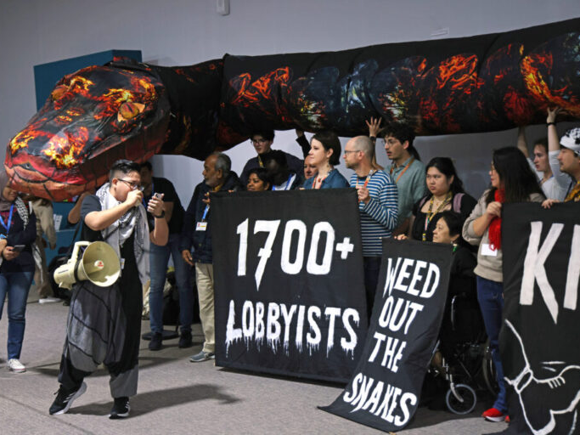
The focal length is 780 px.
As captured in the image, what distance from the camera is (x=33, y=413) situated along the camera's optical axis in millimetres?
4740

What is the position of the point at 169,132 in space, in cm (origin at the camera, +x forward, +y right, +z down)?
(575, -89, -63)

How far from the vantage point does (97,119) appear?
205 inches

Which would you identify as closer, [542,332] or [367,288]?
[542,332]

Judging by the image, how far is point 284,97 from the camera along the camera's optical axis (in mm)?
5711

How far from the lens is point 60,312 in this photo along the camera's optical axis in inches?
326

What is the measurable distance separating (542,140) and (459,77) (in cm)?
66

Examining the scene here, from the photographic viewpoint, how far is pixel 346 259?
16.5 feet

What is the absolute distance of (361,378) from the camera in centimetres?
465

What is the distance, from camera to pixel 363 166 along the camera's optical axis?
16.9 feet

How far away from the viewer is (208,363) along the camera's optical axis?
19.4 feet

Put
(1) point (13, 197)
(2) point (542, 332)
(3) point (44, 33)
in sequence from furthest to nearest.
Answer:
(3) point (44, 33) > (1) point (13, 197) > (2) point (542, 332)

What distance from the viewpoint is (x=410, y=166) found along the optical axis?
5.51 meters

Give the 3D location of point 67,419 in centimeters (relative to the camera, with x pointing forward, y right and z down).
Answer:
(459, -131, 119)

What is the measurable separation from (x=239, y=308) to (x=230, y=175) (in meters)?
1.15

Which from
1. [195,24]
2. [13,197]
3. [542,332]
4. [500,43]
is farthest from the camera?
[195,24]

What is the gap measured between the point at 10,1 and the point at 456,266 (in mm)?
10433

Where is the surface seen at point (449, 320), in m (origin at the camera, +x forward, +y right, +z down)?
(4.56, 0.93, 0.60)

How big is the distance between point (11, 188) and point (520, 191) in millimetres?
3535

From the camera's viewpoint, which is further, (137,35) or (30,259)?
(137,35)

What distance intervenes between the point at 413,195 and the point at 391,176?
0.23m

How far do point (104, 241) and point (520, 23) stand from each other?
348cm
